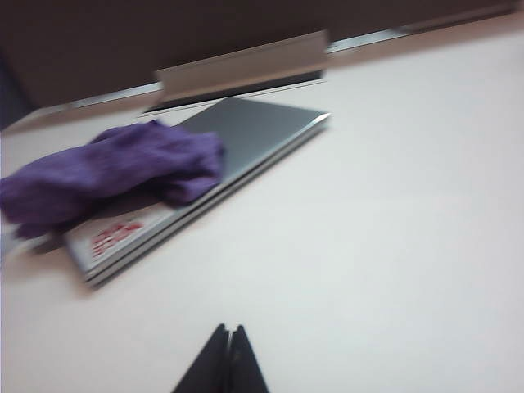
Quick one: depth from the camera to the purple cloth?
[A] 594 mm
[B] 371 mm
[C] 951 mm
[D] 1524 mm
[B] 371 mm
